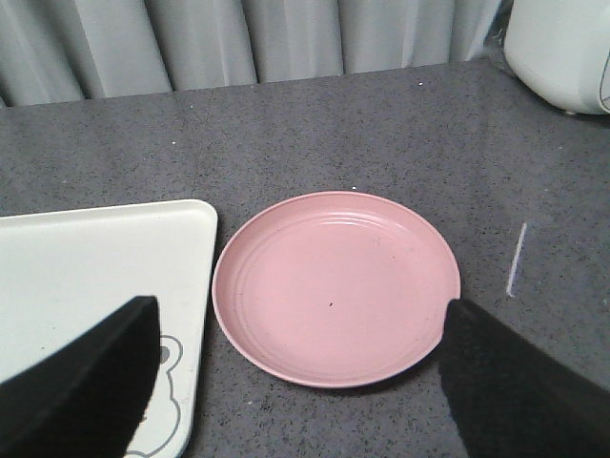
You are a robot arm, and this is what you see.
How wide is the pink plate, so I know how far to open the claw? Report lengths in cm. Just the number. 19.7
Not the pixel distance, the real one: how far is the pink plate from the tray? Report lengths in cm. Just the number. 23.0
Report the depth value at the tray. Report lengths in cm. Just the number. 45.3
